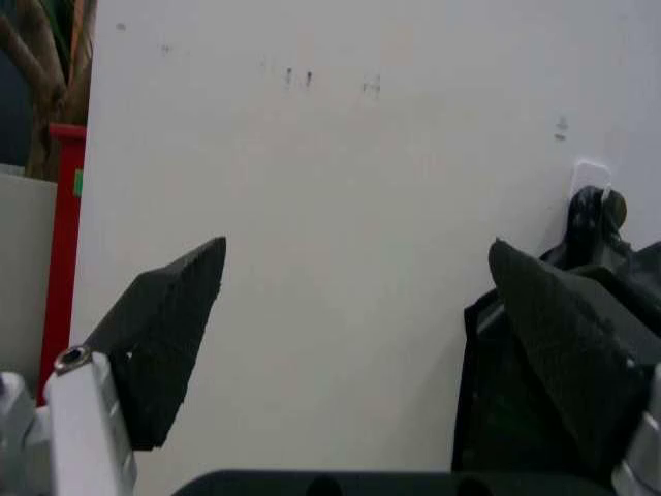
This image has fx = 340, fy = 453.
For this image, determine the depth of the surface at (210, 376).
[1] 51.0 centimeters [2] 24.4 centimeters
[1] 51.0 centimeters

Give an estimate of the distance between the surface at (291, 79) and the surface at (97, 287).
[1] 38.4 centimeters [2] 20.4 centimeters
[1] 38.4 centimeters

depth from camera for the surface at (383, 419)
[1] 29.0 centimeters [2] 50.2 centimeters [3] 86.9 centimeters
[2] 50.2 centimeters

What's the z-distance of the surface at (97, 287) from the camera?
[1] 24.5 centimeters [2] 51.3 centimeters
[2] 51.3 centimeters

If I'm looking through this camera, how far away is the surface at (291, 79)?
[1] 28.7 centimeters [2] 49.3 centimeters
[2] 49.3 centimeters

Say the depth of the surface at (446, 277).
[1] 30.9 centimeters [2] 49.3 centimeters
[2] 49.3 centimeters

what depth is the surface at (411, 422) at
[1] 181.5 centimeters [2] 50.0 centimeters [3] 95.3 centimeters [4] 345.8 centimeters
[2] 50.0 centimeters

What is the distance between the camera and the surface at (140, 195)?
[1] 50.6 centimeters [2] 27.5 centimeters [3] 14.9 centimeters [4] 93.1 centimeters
[1] 50.6 centimeters

